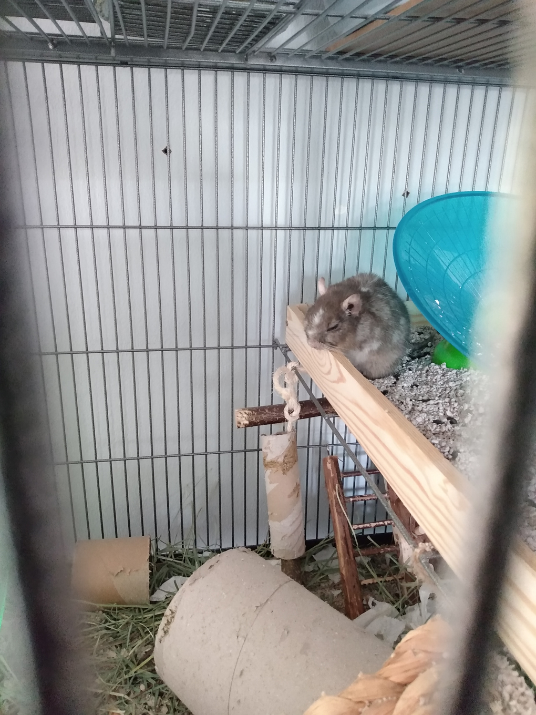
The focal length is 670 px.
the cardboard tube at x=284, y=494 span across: 4.0 cm.
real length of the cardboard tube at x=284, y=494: 15.0 cm.
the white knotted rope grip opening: 2.2 cm.
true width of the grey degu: 8.7 cm.
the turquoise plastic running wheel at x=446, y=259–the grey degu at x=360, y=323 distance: 12.1 cm.
